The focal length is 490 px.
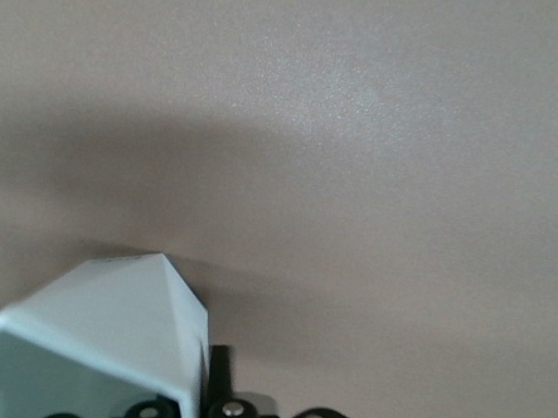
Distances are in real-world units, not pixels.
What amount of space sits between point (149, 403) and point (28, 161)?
4.74 inches

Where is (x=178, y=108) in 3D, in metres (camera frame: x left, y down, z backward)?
(0.040, -0.040, -0.191)

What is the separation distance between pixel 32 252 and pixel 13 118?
56 millimetres

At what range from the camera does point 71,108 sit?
0.188 m

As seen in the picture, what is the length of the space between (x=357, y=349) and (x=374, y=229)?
53mm

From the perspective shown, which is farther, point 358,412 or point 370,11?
point 358,412

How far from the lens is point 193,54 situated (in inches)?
7.42

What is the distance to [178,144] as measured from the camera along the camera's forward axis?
19.4 centimetres

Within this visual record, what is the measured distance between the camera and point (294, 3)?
188 millimetres

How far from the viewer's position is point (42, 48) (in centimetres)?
18.3

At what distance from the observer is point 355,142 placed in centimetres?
20.0

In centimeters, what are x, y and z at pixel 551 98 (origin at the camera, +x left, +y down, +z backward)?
(-10.8, -4.4, -20.3)

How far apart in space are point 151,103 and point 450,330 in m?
0.158

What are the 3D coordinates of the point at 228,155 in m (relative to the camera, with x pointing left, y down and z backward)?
(0.021, -0.022, -0.196)

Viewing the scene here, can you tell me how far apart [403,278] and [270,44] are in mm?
111

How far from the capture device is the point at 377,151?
20.1 cm

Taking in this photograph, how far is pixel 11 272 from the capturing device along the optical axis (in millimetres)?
198

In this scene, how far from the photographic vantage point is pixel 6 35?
0.594ft

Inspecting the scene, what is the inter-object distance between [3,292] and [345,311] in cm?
14.7
